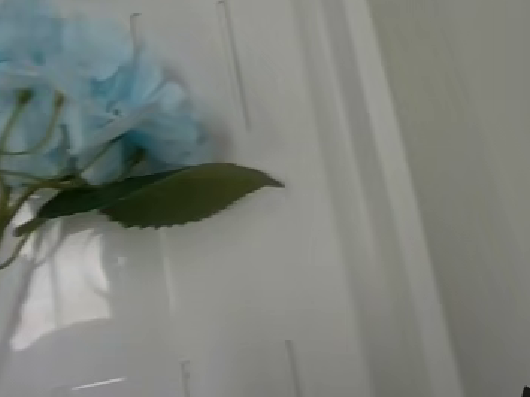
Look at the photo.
**Question:** To get to the pale sky-blue artificial hydrangea, what vertical direction in the photo does the big leaf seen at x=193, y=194 need to move in?
**Answer:** Up.

**Question:** The pale sky-blue artificial hydrangea is where the big leaf has to end up. Which way does it move, left or right?
**Answer:** Left.

